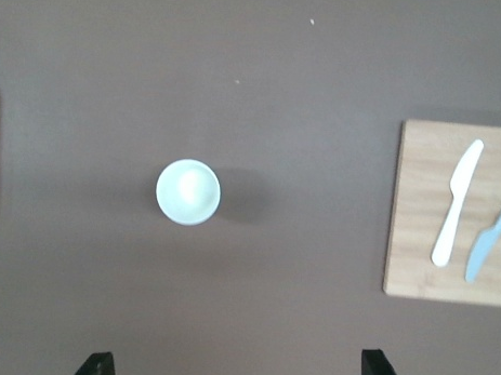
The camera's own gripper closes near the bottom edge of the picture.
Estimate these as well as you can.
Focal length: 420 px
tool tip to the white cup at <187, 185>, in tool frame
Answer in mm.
It needs 85 mm to the left, 43 mm up and 380 mm forward.
